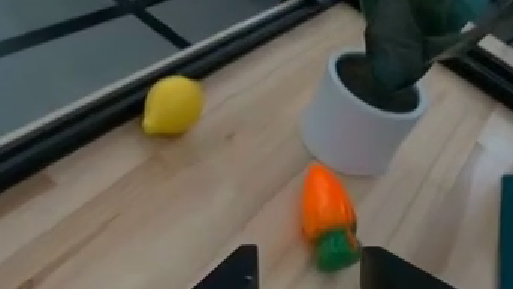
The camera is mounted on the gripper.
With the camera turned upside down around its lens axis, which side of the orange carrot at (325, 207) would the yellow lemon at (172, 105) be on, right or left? right
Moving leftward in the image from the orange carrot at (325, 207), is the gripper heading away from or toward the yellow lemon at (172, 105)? toward
